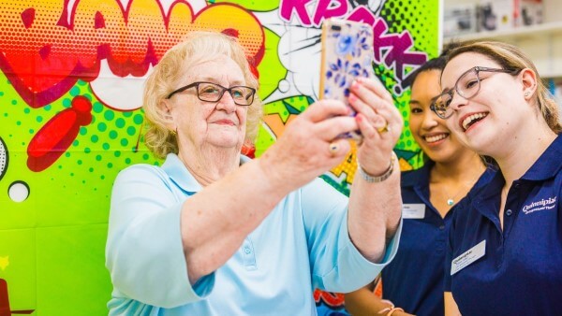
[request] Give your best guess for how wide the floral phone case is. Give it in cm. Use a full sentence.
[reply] The breadth of the floral phone case is about 7 cm.
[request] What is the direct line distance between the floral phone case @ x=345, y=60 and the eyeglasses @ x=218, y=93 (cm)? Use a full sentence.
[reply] From the floral phone case @ x=345, y=60 to the eyeglasses @ x=218, y=93 it is 32 cm.
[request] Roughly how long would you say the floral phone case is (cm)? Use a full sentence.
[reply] The real-world length of the floral phone case comes to approximately 15 cm.
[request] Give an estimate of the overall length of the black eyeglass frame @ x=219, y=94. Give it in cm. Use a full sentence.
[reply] The span of the black eyeglass frame @ x=219, y=94 along its longest direction is 14 cm.
